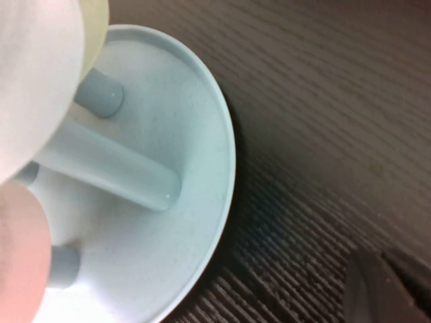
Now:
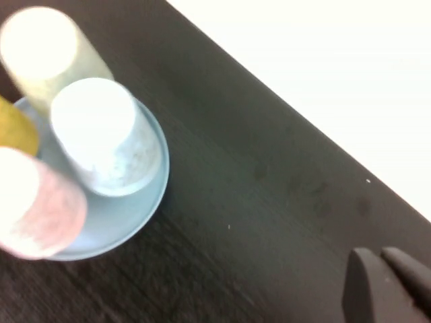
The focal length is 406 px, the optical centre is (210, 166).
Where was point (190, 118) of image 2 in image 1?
[271, 50]
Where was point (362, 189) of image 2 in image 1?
out of view
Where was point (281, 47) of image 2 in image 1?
out of view
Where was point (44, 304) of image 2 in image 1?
out of view
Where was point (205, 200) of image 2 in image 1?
[319, 213]
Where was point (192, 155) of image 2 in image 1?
[282, 122]
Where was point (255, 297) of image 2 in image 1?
out of view
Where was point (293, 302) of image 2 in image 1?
out of view
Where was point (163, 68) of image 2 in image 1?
out of view
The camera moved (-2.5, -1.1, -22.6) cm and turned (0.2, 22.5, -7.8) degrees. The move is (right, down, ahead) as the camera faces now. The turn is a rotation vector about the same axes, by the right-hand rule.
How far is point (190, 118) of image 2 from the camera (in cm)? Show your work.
Same point in image 1: (271, 50)
Lens distortion: small
With the camera's turn undone = (271, 50) rotated by (-0.2, -22.5, 7.8) degrees = (125, 49)
Disparity in y = 49 - 118 = -69 px
Pixels from centre = 49 - 166 = -117 px
Depth = (focal length * move down - pixels from centre * move ahead) / disparity = (406 * (-1.1) - (-117) * (-22.6)) / (-69) = (-446.6 - 2644.2) / (-69) = -3090.8 / (-69) = 44.8 cm
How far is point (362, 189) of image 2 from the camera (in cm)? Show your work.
Same point in image 1: out of view, so can't triangulate
Estimated depth: about 44.5 cm
